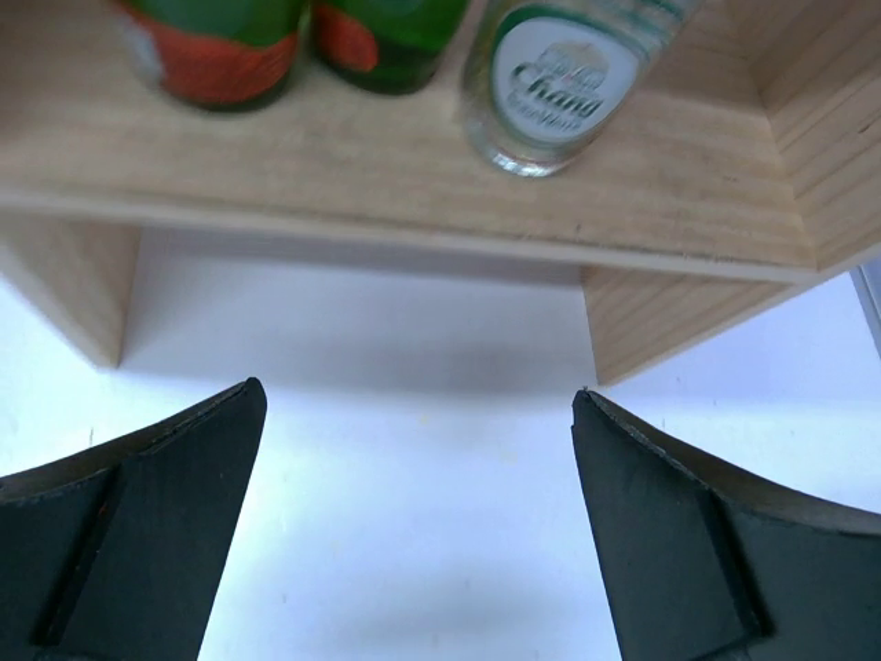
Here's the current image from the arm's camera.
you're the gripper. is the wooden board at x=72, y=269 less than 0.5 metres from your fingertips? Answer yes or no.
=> yes
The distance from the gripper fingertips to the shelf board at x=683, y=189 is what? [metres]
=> That's about 0.199 metres.
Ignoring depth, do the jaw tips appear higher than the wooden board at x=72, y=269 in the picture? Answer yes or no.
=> No.
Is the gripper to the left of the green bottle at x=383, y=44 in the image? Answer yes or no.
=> no
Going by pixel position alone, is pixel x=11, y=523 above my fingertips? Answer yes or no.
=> No.
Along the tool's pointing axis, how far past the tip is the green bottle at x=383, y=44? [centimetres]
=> Something like 13.8 centimetres.
